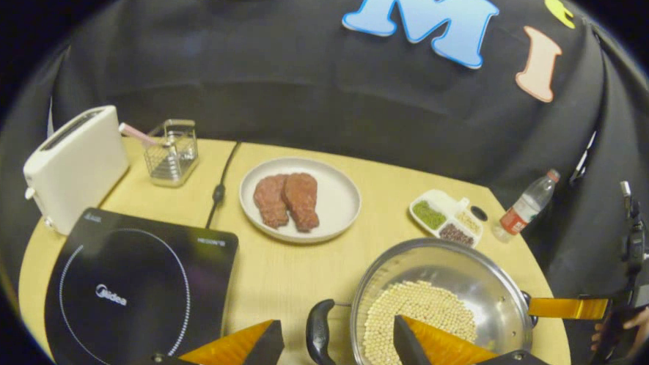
Let me check the distance from pixel x=294, y=109 to pixel x=295, y=138. (Unit: m) Roughly is fine.
Answer:
In the real scene, pixel x=294, y=109 and pixel x=295, y=138 are separated by 0.09 m, point to point.
Tell me how far into the scene pixel x=294, y=109 sits, measured from the camera. (Unit: m) Roughly is fine.
Answer:
By my estimate, pixel x=294, y=109 is 0.54 m from the camera.
How far does pixel x=251, y=241 lie from the point of view of this shot? (Unit: m) Roughly is fine.
Answer:
Along the camera's viewing axis, pixel x=251, y=241 is 0.33 m out.
When you look at this picture and think about how far things are from the camera, which would you say is nearer, pixel x=348, y=74 or pixel x=375, y=336?
Answer:
For pixel x=348, y=74 versus pixel x=375, y=336, closer to the camera is pixel x=375, y=336.
Report the depth value at pixel x=295, y=138. (Unit: m) Roughly is fine.
Answer:
Along the camera's viewing axis, pixel x=295, y=138 is 0.58 m out.
Depth reading at pixel x=408, y=140? (Unit: m) Roughly is fine.
Answer:
The distance between the lens and pixel x=408, y=140 is 0.60 m.
